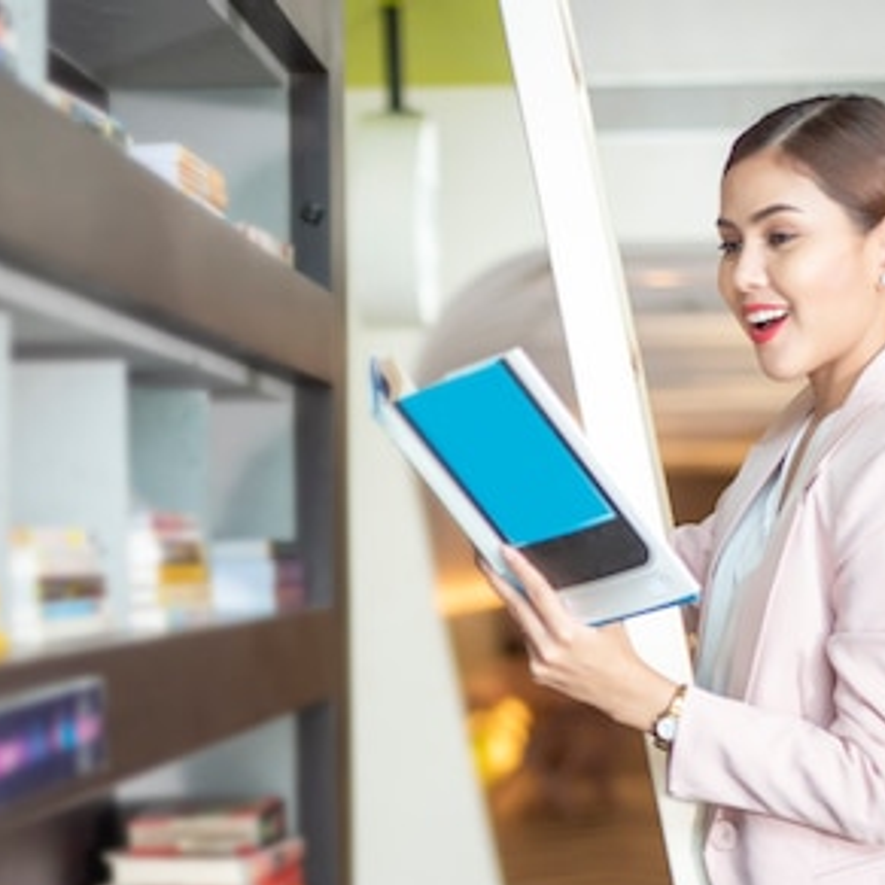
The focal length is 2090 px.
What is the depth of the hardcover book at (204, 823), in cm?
281.4
